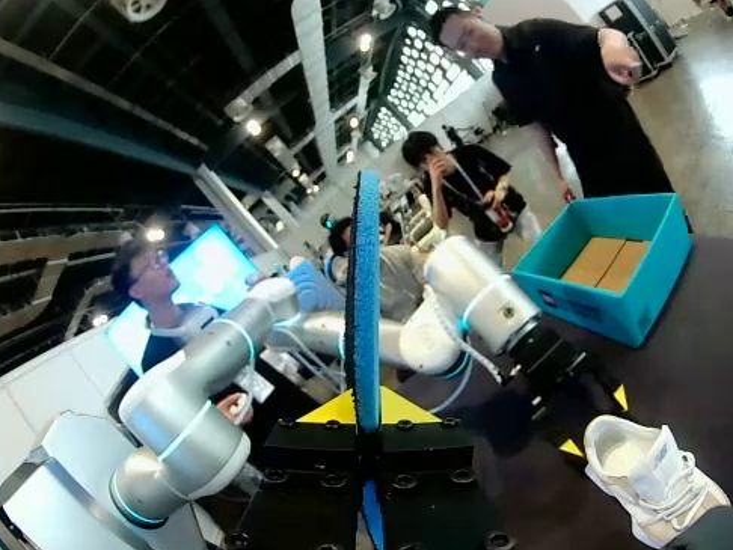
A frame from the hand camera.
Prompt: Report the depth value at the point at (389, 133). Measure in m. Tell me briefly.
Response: The camera sees the point at (389, 133) at a depth of 7.591 m.

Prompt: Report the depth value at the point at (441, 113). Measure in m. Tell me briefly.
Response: The camera sees the point at (441, 113) at a depth of 7.028 m.

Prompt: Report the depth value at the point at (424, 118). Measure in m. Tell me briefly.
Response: The camera sees the point at (424, 118) at a depth of 7.286 m.

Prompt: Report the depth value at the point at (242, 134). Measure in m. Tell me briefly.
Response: The camera sees the point at (242, 134) at a depth of 6.225 m.

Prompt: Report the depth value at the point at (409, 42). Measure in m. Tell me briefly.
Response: The camera sees the point at (409, 42) at a depth of 6.363 m.

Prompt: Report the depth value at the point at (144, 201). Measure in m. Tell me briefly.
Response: The camera sees the point at (144, 201) at a depth of 5.811 m.

